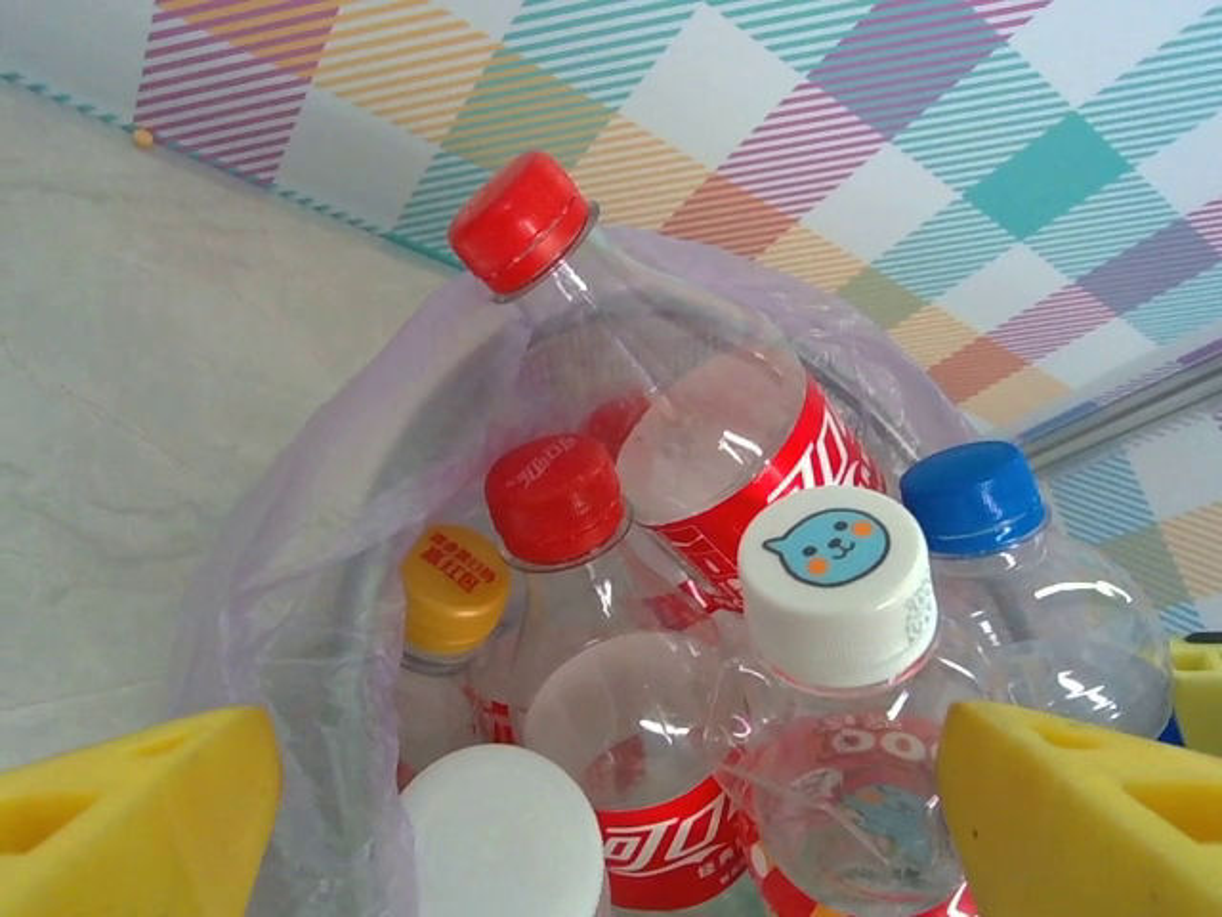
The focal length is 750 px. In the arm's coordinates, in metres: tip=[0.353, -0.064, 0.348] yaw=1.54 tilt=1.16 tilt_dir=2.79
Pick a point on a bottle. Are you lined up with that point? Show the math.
Bottle: at (1072, 639)
Going straight down, the gripper lands at: (413, 812)
Offset right in the picture ≈ 0.133 m
Offset up in the picture ≈ 0.040 m
Picture right, in the arm's axes = (cos(yaw), sin(yaw)) = (cos(1.54), sin(1.54)) = (0.031, 1.000)
Picture up, in the arm's axes = (-sin(yaw), cos(yaw)) = (-1.000, 0.031)
Move = offset right * picture right + offset up * picture up = 0.133 * (0.031, 1.000) + 0.040 * (-1.000, 0.031) = (-0.036, 0.134) m
Goal = tip + move = (0.353, -0.064) + (-0.036, 0.134) = (0.317, 0.070) m
Distance to move = sqrt((-0.036)^2 + 0.134^2) = 0.139 m
Lined up (within 0.02 m)? 0.139 >= 0.02, so no
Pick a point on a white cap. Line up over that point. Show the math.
White cap: at (833, 562)
Going straight down, the gripper lands at: (413, 812)
Offset right in the picture ≈ 0.036 m
Offset up in the picture ≈ 0.030 m
Picture right, in the arm's axes = (cos(yaw), sin(yaw)) = (cos(1.54), sin(1.54)) = (0.031, 1.000)
Picture up, in the arm's axes = (-sin(yaw), cos(yaw)) = (-1.000, 0.031)
Move = offset right * picture right + offset up * picture up = 0.036 * (0.031, 1.000) + 0.030 * (-1.000, 0.031) = (-0.029, 0.037) m
Goal = tip + move = (0.353, -0.064) + (-0.029, 0.037) = (0.324, -0.027) m
Distance to move = sqrt((-0.029)^2 + 0.037^2) = 0.047 m
Lined up before the move (within 0.02 m)? 0.047 >= 0.02, so no
